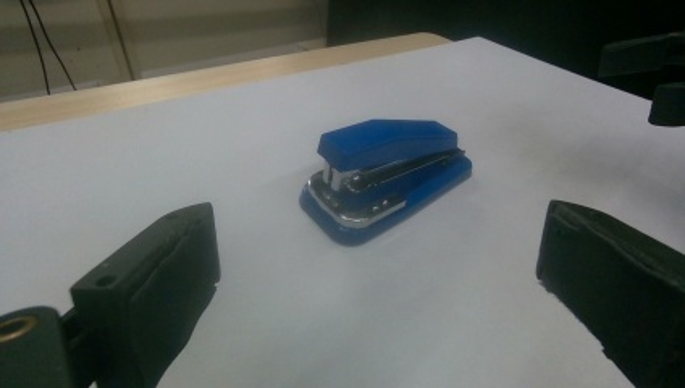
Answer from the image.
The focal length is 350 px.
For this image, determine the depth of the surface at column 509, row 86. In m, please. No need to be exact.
around 0.42 metres
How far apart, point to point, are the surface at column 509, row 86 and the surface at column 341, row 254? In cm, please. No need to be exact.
around 34 centimetres
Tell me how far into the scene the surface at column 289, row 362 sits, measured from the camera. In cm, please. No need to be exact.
around 16 centimetres
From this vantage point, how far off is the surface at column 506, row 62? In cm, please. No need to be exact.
around 48 centimetres
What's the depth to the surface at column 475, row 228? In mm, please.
around 233 millimetres
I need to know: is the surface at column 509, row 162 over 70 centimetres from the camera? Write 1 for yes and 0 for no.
0
